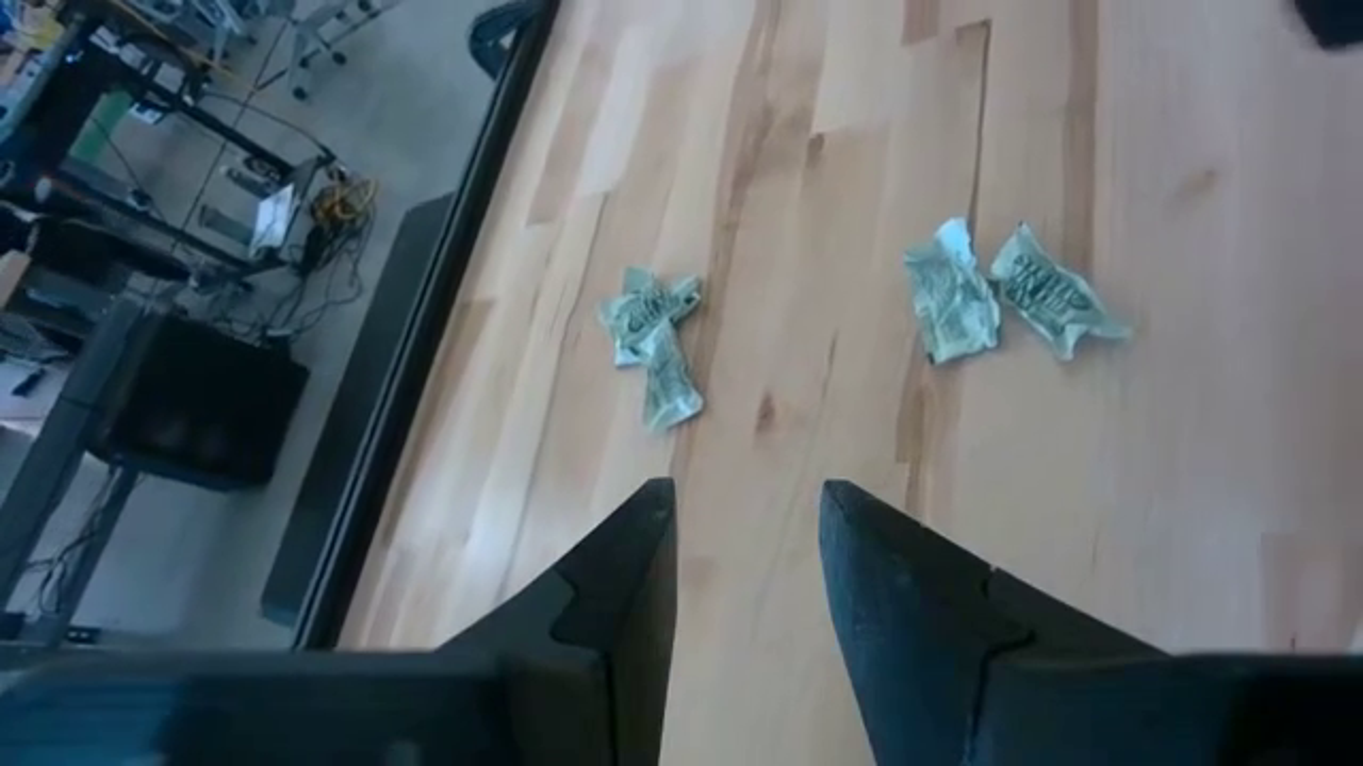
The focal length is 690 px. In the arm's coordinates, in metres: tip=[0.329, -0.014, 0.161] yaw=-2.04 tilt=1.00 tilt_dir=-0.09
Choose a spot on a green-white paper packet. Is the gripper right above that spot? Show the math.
Green-white paper packet: pixel (1044, 288)
Where the gripper would land: (963, 665)
Offset right in the picture ≈ 0.057 m
Offset up in the picture ≈ 0.122 m
Picture right, in the arm's axes = (cos(yaw), sin(yaw)) = (cos(-2.04), sin(-2.04)) = (-0.452, -0.892)
Picture up, in the arm's axes = (-sin(yaw), cos(yaw)) = (0.892, -0.452)
Move = offset right · picture right + offset up · picture up = 0.057 · (-0.452, -0.892) + 0.122 · (0.892, -0.452) = (0.083, -0.106) m
Goal = tip + move = (0.329, -0.014) + (0.083, -0.106) = (0.412, -0.120) m
Distance to move = √(0.083² + (-0.106)²) = 0.135 m
Lined up (within 0.02 m)? 0.135 ≥ 0.02, so no
